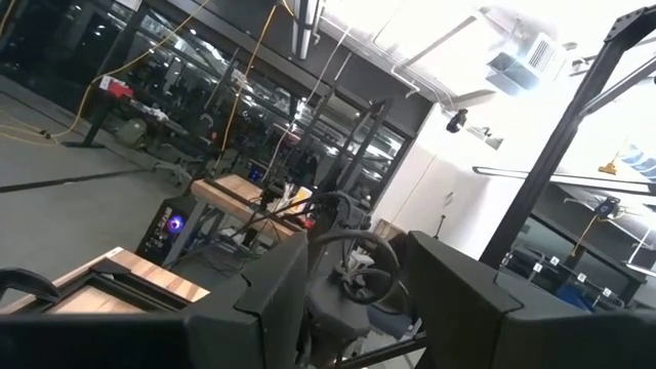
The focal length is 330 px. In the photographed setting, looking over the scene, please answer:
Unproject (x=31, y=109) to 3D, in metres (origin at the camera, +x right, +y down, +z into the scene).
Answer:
(-3.551, -0.932, 3.903)

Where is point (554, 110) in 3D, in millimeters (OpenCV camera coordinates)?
(2016, -697, 2959)

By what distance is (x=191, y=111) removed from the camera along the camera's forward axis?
14.327 ft

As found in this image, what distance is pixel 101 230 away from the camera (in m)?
2.47

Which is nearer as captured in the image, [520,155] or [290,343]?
[290,343]

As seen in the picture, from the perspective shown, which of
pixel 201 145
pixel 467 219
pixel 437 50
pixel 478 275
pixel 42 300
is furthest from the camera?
pixel 467 219

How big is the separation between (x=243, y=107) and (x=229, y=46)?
0.81 metres

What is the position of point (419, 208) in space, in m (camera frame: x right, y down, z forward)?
(1.301, 0.305, 4.824)

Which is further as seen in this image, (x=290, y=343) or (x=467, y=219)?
(x=467, y=219)

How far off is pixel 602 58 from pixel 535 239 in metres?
5.06

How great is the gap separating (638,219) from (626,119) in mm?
2693

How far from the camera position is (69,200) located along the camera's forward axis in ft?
8.57

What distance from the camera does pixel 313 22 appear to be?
3.02 m

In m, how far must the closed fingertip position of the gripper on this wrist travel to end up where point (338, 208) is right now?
0.42

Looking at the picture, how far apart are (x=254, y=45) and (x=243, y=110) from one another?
877 mm

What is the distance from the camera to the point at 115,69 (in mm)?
4138

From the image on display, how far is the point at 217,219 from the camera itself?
9.638 ft

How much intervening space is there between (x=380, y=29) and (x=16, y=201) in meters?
3.78

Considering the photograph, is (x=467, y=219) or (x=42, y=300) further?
(x=467, y=219)

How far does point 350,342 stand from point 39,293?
20.98 inches

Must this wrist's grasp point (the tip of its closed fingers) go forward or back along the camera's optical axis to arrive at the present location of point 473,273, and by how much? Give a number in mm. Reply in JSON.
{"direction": "back", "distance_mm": 36}

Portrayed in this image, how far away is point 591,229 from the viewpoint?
4.85 metres

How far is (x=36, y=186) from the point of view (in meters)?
2.54

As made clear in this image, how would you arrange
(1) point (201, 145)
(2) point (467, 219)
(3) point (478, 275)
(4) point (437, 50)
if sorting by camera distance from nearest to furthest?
(3) point (478, 275) < (4) point (437, 50) < (1) point (201, 145) < (2) point (467, 219)

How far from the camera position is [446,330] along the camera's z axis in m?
0.08

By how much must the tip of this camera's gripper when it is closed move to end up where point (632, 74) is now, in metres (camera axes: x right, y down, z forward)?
(0.574, -0.238, 0.525)

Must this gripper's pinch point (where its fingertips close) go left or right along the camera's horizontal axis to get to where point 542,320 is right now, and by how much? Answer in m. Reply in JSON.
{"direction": "right", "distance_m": 0.022}
